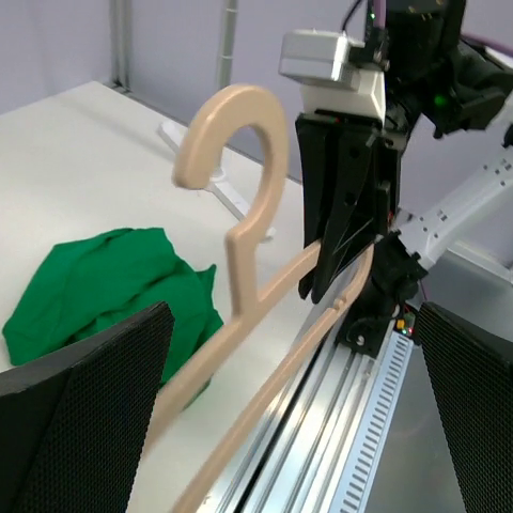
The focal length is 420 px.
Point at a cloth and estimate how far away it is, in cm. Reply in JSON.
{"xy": [93, 282], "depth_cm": 51.9}
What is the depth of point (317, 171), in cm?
29.0
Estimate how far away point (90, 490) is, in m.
0.092
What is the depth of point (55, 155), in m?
0.750
